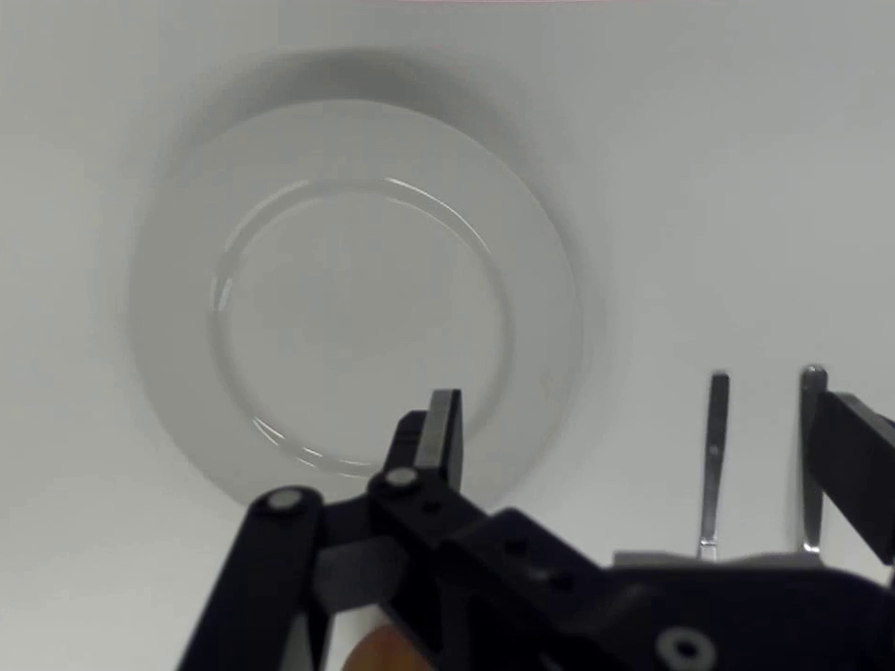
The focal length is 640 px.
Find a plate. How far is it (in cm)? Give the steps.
Location: (352, 280)
Endpoints: (130, 300), (578, 302)
Span in pixels = √((578 - 130)² + (302 - 300)²) = 448 px
True span ≈ 25.3 cm
Distance = focal length · true span / span in pixels = 640 · 25.3 / 448 = 36.1 cm
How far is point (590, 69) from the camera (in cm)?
34.8
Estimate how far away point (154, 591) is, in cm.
42.5
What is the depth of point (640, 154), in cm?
35.8
